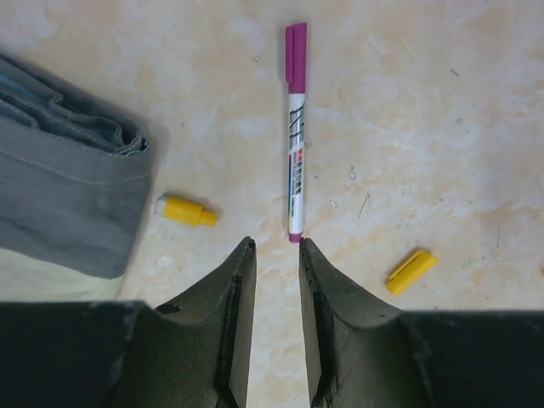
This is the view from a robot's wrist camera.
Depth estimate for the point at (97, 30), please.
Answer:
roughly 20.3 cm
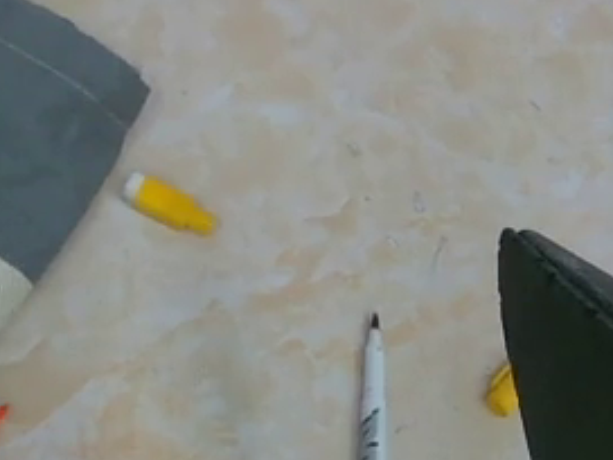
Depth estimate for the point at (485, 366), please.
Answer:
roughly 39.4 cm
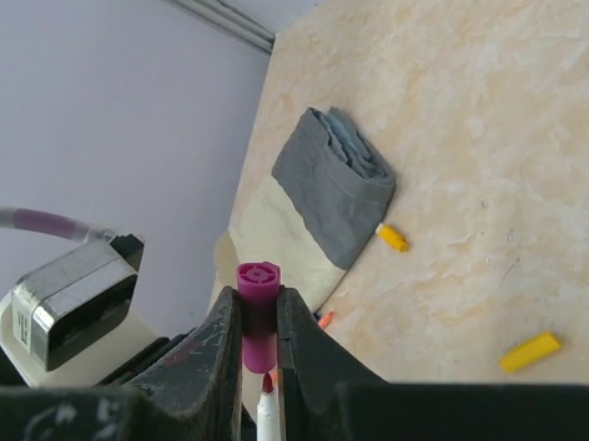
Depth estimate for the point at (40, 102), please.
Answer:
roughly 71.9 cm
